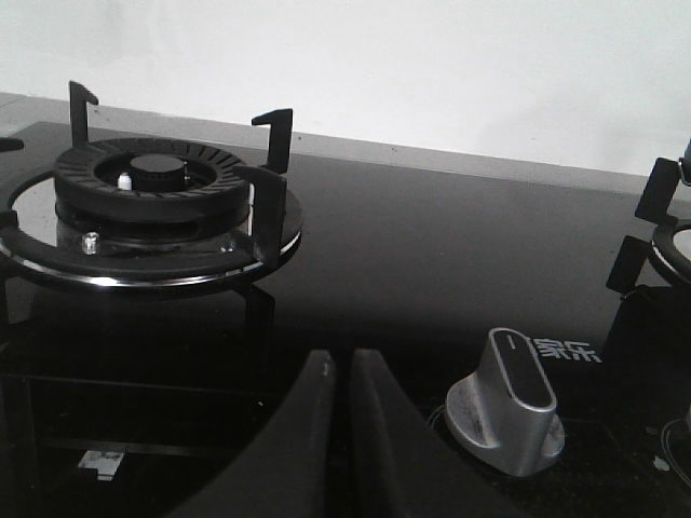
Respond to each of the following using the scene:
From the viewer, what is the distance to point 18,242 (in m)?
0.27

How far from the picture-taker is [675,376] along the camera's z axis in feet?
0.85

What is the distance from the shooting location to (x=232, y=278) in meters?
0.28

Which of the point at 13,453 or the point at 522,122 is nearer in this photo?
the point at 13,453

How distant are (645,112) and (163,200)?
0.54 m

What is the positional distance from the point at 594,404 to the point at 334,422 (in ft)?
0.52

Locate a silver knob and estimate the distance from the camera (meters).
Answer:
(507, 399), 0.173 meters

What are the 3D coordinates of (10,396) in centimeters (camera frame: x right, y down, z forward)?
(-11.9, 5.7, 19.1)

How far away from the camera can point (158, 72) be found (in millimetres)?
547

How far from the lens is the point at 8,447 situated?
17.1 centimetres

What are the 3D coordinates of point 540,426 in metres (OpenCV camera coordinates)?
(0.061, 0.059, 0.168)

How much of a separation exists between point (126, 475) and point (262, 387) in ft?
0.20

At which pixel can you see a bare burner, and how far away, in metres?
(151,189), 0.304 metres

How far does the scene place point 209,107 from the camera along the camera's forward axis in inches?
22.20

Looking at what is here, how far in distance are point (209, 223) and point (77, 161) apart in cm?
8.9

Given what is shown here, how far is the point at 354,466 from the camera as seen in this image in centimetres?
9.1

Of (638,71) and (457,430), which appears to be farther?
(638,71)

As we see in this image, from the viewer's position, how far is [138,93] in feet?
1.82

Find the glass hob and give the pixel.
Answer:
(432, 247)

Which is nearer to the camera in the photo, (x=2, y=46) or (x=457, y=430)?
(x=457, y=430)
